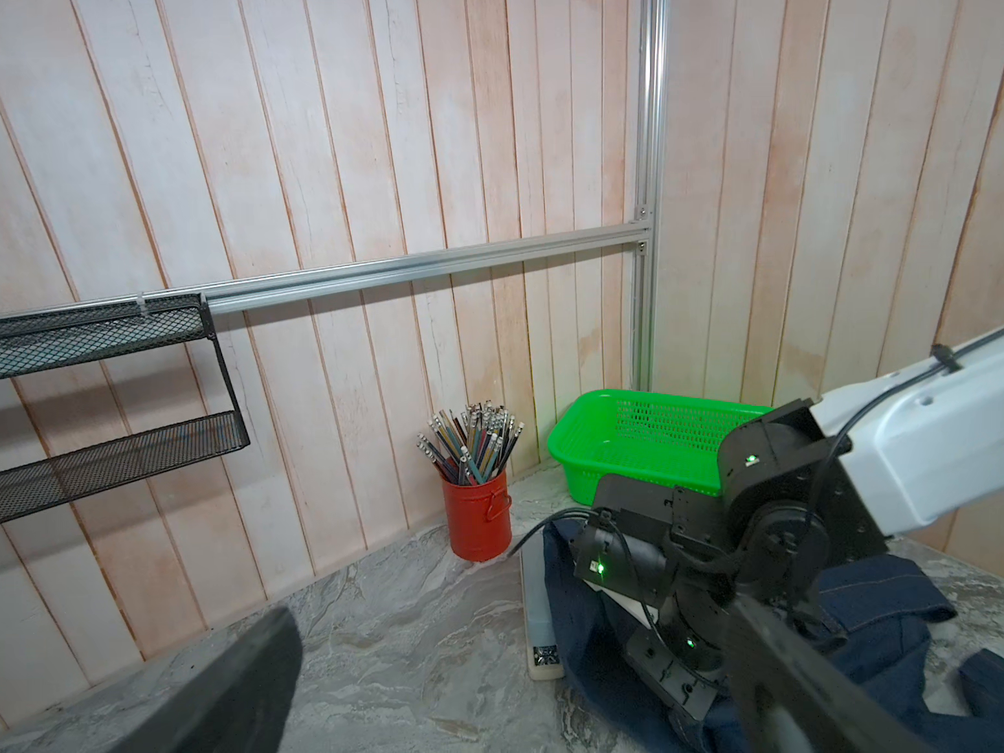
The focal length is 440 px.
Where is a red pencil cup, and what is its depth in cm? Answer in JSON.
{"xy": [478, 505], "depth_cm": 55.9}
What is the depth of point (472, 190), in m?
0.634
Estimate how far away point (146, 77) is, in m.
0.412
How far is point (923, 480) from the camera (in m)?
0.194
